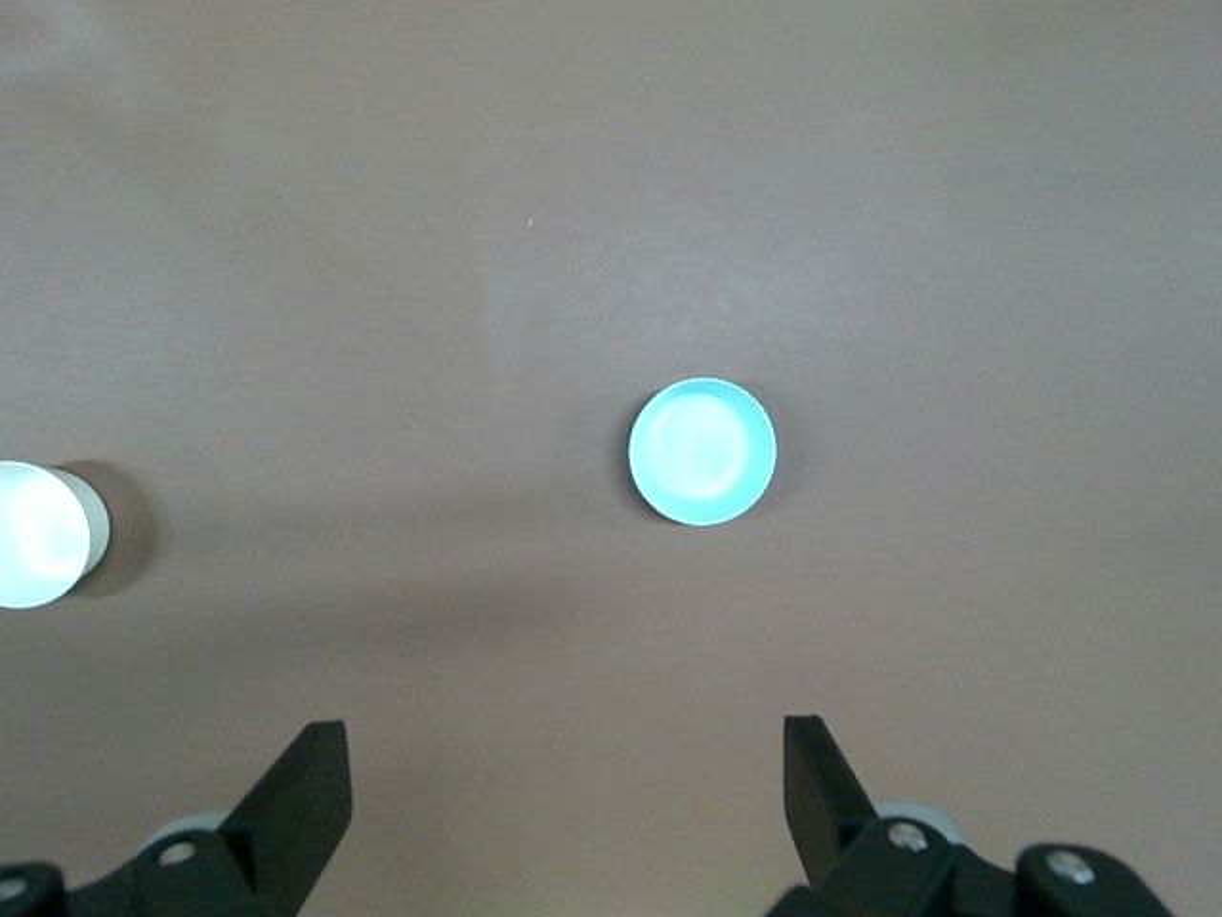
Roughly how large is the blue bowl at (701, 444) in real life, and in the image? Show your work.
Physical size ≈ 12.3 cm
Edges: (629, 451), (776, 451)
Size in pixels = 776 - 629 = 147 px
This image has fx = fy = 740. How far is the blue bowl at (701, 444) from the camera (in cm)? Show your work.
Depth = focal length · physical size / size in pixels = 740 · 12.3 / 147 = 61.9 cm
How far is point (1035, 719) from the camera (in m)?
0.674
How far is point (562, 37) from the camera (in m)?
0.597
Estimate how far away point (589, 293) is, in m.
0.622
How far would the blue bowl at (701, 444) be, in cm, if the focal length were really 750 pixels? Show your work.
Depth = focal length · physical size / size in pixels = 750 · 12.3 / 147 = 62.8 cm
